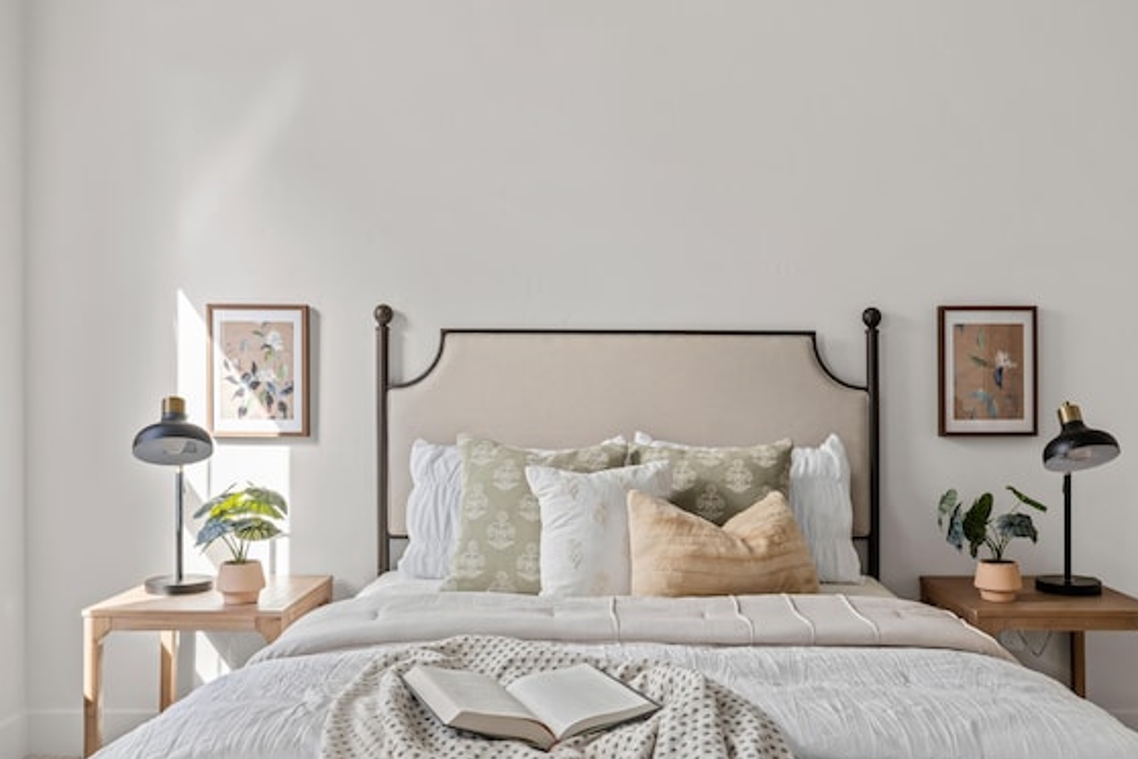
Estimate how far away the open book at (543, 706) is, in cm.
147.5
